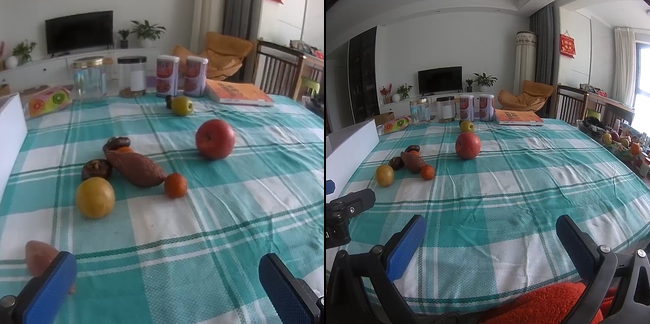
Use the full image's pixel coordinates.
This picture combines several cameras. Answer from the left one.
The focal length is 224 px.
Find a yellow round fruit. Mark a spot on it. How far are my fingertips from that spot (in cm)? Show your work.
Where the fingertips would meet: at (165, 248), depth ≈ 13.1 cm
Yellow round fruit: at (94, 198), depth ≈ 24.3 cm
Ahead = object depth − fingertip depth = 24.3 − 13.1 = 11.2 cm
Right of the fingertips ≈ -8.1 cm
Down from the fingertips ≈ -2.6 cm
Total distance = √(ahead² + right² + down²) = √(11.2² + (-8.1)² + (-2.6)²) = 14.1 cm
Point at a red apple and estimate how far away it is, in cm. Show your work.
Position in the image: (215, 139)
Opposite edges: (195, 139), (235, 139)
Apparent size = 235 − 195 = 40 px
True size ≈ 6.5 cm
Depth = focal length × true size ÷ apparent size = 224 × 6.5 ÷ 40 = 36.4 cm
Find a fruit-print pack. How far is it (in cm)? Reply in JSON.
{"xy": [47, 105], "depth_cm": 49.4}
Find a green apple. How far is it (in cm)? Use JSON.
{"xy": [182, 106], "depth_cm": 48.3}
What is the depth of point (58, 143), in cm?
39.7
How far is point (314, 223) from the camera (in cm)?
27.4
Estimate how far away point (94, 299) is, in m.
0.190
